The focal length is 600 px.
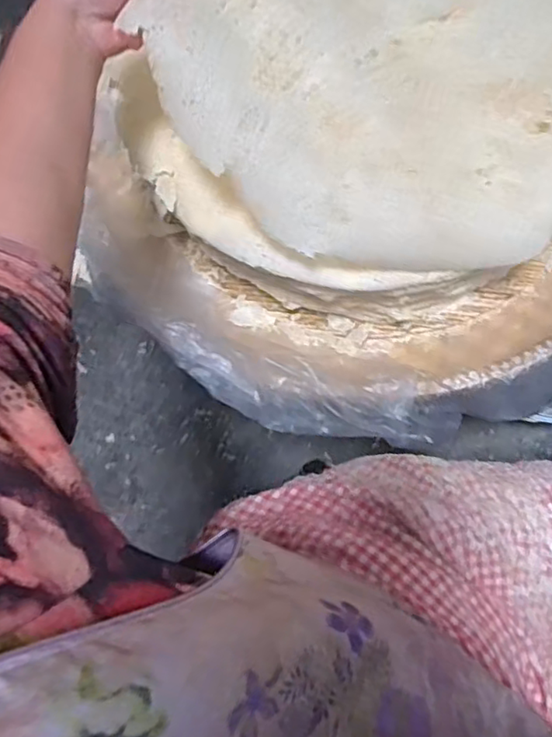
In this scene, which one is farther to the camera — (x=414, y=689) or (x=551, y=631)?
(x=551, y=631)

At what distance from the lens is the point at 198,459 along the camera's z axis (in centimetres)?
111.0

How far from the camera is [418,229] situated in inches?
19.75

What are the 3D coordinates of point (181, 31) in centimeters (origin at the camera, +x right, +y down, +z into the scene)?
(-7.1, -25.8, 43.9)

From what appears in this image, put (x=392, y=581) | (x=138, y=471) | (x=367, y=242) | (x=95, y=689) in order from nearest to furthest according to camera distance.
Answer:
(x=95, y=689) → (x=392, y=581) → (x=367, y=242) → (x=138, y=471)

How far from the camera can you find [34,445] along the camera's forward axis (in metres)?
0.26

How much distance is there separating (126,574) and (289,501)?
294 mm

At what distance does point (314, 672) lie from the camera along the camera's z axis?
0.709ft

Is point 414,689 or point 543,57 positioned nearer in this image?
point 414,689

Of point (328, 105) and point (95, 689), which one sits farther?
point (328, 105)

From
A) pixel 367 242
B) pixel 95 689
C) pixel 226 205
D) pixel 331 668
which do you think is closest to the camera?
pixel 95 689

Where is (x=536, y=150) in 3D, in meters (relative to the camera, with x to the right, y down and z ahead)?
(0.242, -0.202, 0.500)

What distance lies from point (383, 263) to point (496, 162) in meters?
0.14

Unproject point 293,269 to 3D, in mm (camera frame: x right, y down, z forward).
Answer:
(19, -95, 551)

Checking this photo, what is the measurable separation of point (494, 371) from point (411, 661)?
1.408 feet

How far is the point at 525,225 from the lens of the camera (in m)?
0.52

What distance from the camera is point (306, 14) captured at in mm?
451

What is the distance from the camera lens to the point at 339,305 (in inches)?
25.09

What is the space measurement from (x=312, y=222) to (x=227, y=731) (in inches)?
14.51

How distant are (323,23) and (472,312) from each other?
36.0 cm

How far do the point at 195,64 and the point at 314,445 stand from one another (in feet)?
2.40

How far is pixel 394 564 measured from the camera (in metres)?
0.44

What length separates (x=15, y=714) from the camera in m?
0.16
